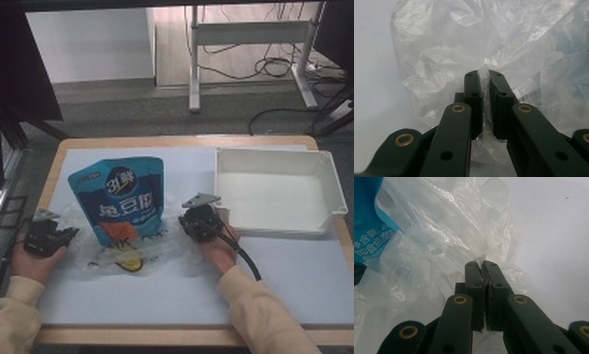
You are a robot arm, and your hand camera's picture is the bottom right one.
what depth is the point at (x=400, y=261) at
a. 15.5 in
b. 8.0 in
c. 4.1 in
c. 4.1 in
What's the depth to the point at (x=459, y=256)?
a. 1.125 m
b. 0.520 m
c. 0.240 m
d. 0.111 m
d. 0.111 m
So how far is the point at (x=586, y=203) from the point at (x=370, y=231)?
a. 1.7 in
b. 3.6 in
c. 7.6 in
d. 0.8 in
c. 7.6 in
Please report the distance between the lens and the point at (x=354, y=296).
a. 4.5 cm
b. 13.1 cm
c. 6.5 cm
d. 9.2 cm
d. 9.2 cm
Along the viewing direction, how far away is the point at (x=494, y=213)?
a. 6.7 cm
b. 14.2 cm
b. 14.2 cm
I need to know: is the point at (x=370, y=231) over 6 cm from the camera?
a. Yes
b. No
a. Yes
